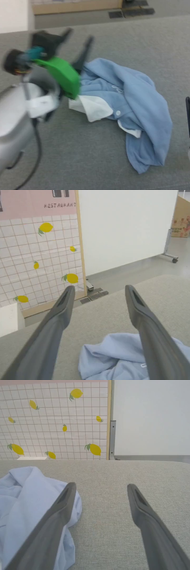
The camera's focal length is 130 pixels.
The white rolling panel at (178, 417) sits 0.976m from the camera.
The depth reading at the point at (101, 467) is 0.414m.
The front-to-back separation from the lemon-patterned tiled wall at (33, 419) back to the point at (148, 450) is 0.275m.
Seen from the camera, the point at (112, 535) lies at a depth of 0.220m.
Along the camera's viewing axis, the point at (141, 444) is 1.112m out.
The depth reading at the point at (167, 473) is 0.384m.
